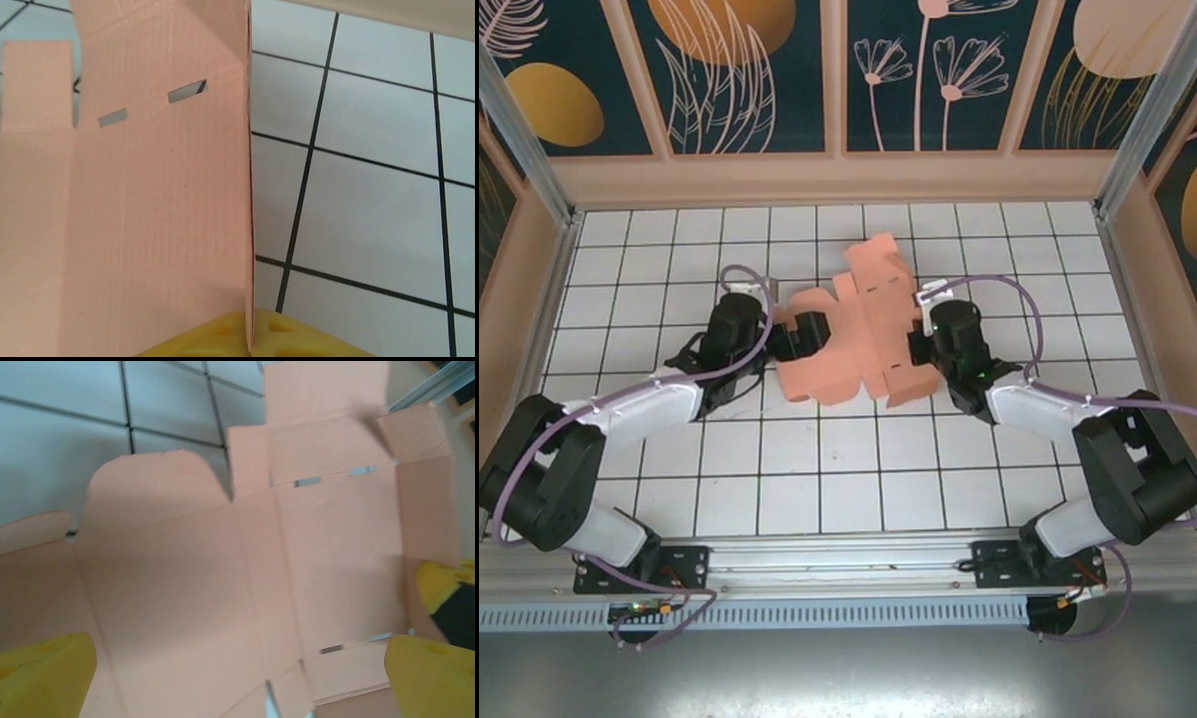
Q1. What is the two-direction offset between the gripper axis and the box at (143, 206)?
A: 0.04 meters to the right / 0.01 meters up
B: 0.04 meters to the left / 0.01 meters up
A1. B: 0.04 meters to the left / 0.01 meters up

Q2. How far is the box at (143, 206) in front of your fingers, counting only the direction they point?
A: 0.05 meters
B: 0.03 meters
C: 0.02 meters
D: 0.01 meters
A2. A: 0.05 meters

